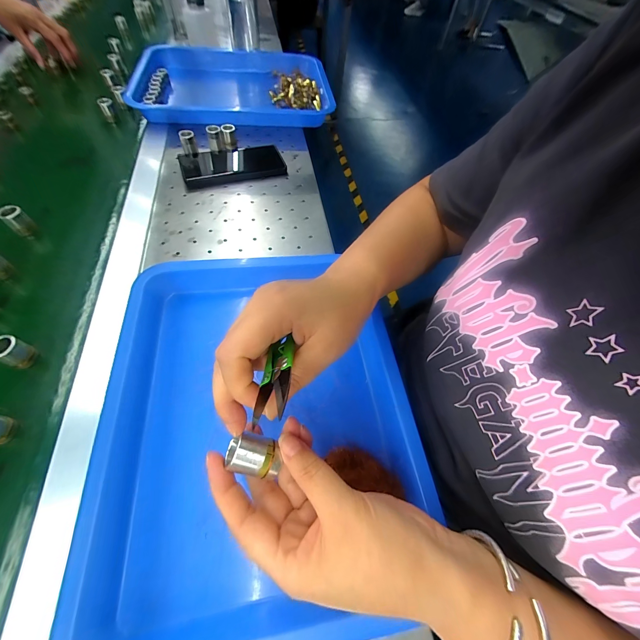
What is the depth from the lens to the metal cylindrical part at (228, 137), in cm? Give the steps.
Edge pixels: (227, 123), (230, 150)
True size across the line of sight ≈ 4.6 cm
Apparent size = √((230 − 227)² + (150 − 123)²) = 27 px
Focal length ≈ 290 px
Distance from the camera = focal length × true size ÷ apparent size = 290 × 4.6 ÷ 27 = 49.4 cm
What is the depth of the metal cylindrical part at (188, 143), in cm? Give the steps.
Edge pixels: (185, 129), (192, 156)
True size across the line of sight ≈ 4.7 cm
Apparent size = √((192 − 185)² + (156 − 129)²) = 28 px
Distance from the camera = focal length × true size ÷ apparent size = 290 × 4.7 ÷ 28 = 48.7 cm
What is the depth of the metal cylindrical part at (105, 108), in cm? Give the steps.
Edge pixels: (104, 97), (108, 122)
True size across the line of sight ≈ 4.7 cm
Apparent size = √((108 − 104)² + (122 − 97)²) = 25 px
Distance from the camera = focal length × true size ÷ apparent size = 290 × 4.7 ÷ 25 = 54.5 cm
